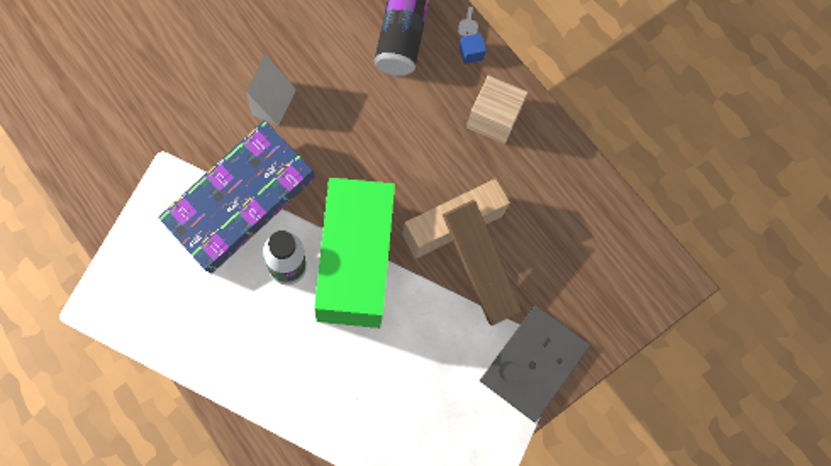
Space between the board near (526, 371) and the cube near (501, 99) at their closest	8.3 inches
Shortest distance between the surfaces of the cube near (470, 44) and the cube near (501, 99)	1.8 inches
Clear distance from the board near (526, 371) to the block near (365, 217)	5.2 inches
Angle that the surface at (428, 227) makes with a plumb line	90 degrees
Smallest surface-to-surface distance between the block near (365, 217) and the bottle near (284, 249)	0.8 inches
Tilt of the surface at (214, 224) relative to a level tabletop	8 degrees
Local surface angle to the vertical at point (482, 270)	64 degrees
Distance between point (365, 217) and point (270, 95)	8.4 inches
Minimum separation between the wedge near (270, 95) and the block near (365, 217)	4.7 inches
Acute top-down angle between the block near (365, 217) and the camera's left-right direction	85 degrees
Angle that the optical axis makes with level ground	73 degrees
